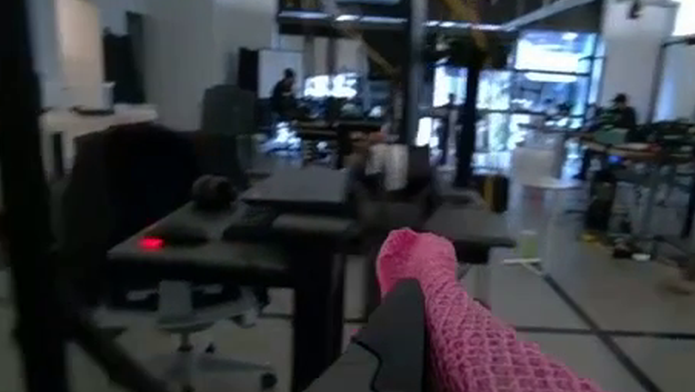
Question: From where this photo was taken, how far away is the spot at pixel (452, 56)?
[A] 2.4 ft [B] 6.9 ft [C] 4.0 ft
Answer: [C]

Question: the depth at the spot at pixel (552, 27)?
[A] 24.7 ft [B] 11.8 ft [C] 35.7 ft [D] 17.0 ft
Answer: [D]

Question: Depth of the spot at pixel (530, 39) from the viewer?
[A] 8.5 ft [B] 34.3 ft [C] 4.2 ft [D] 17.1 ft
Answer: [D]

